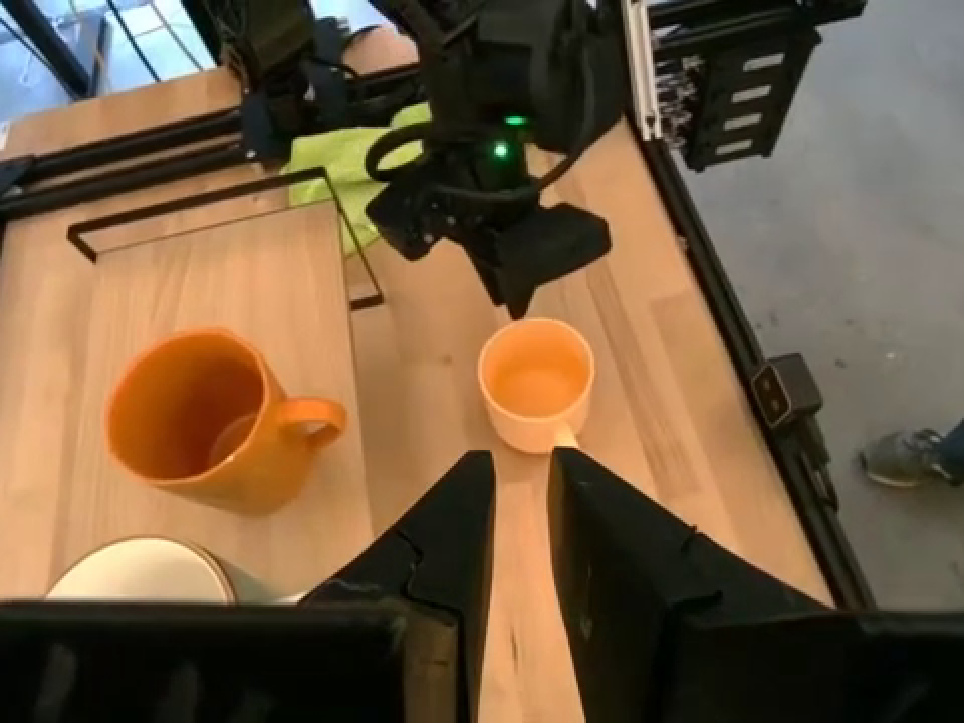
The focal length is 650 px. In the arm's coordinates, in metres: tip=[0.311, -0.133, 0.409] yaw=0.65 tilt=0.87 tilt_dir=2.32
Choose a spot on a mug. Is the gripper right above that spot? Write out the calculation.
Mug: at (209, 434)
Going straight down, the gripper lands at: (548, 679)
Offset right in the image ≈ -0.202 m
Offset up in the image ≈ 0.128 m
Image right, in the arm's axes = (cos(yaw), sin(yaw)) = (cos(0.65), sin(0.65)) = (0.796, 0.605)
Image up, in the arm's axes = (-sin(yaw), cos(yaw)) = (-0.605, 0.796)
Move = offset right × image right + offset up × image up = -0.202 × (0.796, 0.605) + 0.128 × (-0.605, 0.796) = (-0.238, -0.020) m
Goal = tip + move = (0.311, -0.133) + (-0.238, -0.020) = (0.073, -0.153) m
Length of the move = √((-0.238)² + (-0.020)²) = 0.239 m
Lined up (within 0.02 m)? 0.239 ≥ 0.02, so no
